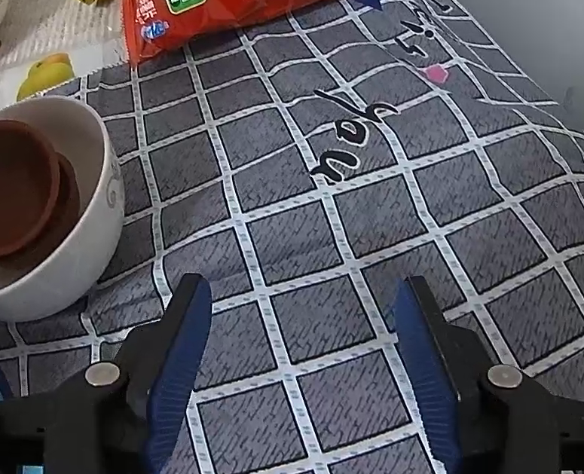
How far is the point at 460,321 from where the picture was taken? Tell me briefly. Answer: Roughly 18.8 centimetres.
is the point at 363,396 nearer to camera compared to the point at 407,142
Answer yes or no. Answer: Yes.
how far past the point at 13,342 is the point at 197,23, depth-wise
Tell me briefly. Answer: The point at 197,23 is farther by 8.6 centimetres.
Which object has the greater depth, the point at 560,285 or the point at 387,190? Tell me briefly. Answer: The point at 387,190, by depth.
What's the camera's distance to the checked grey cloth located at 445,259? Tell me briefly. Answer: That's 20.5 centimetres.
